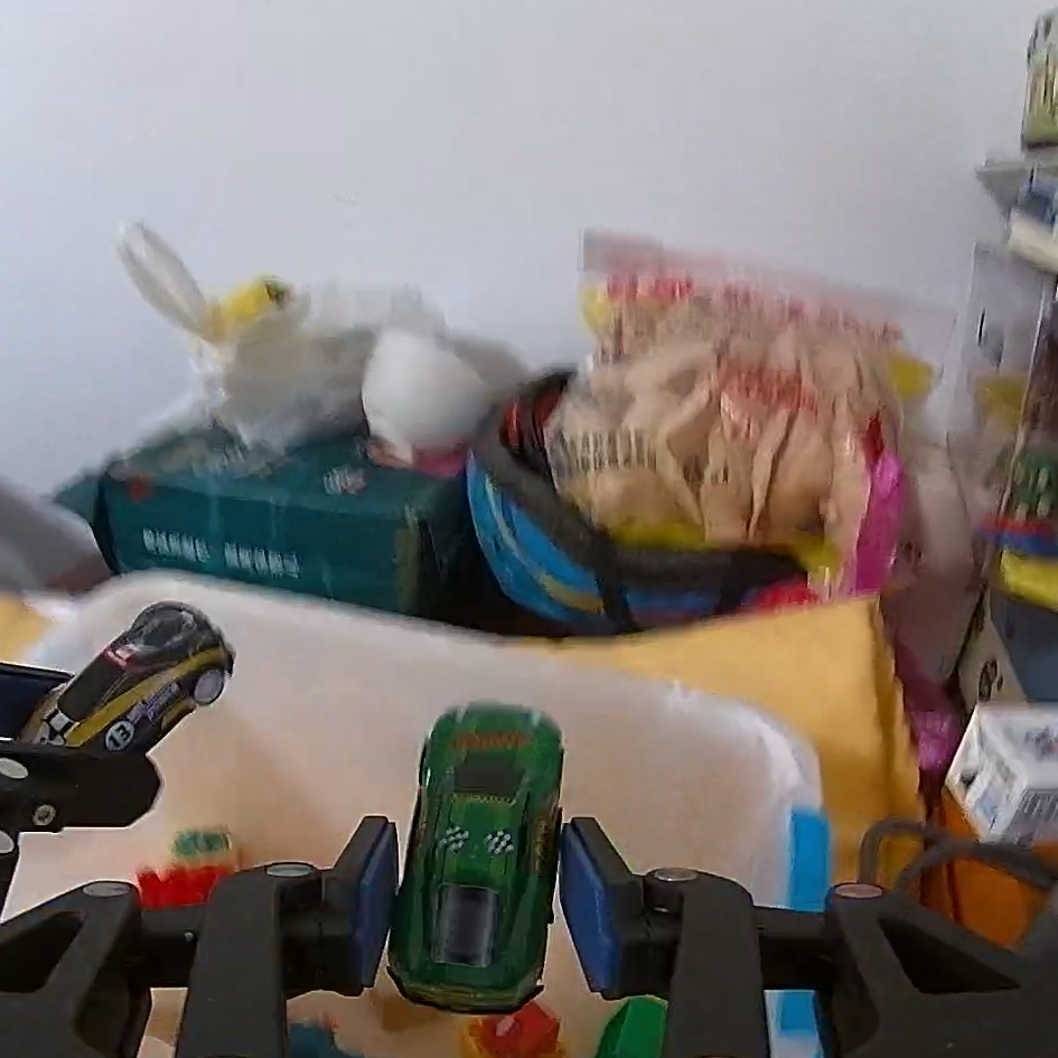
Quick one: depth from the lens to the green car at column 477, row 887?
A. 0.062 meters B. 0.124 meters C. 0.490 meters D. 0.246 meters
B. 0.124 meters
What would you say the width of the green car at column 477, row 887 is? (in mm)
23 millimeters
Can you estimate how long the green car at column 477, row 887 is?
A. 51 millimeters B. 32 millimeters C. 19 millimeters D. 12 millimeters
A. 51 millimeters
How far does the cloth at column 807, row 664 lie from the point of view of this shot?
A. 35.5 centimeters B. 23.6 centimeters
A. 35.5 centimeters
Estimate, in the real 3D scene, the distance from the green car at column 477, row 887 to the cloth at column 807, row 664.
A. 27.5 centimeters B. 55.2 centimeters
A. 27.5 centimeters
